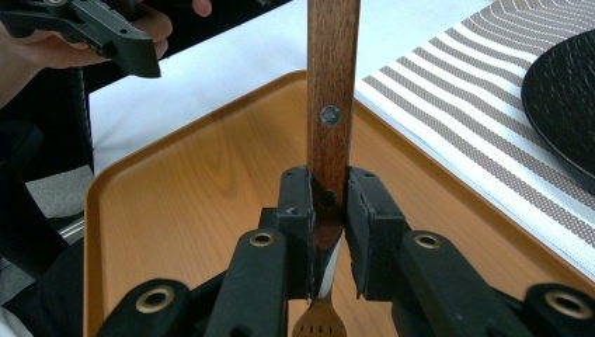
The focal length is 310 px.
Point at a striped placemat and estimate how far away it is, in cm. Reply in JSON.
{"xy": [445, 93], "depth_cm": 28.5}
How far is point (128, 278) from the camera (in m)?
0.23
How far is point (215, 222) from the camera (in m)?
0.25
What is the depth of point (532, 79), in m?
0.24
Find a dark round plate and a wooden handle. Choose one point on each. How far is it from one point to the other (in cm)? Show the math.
Dark round plate: pixel (559, 82), depth ≈ 24.2 cm
Wooden handle: pixel (333, 14), depth ≈ 7.8 cm
Gap across the image ≈ 20.2 cm
Depth gap = 24.2 − 7.8 = 16.4 cm
Distance = √(gap across the image² + depth gap²) = √(20.2² + 16.4²) = 26.0 cm
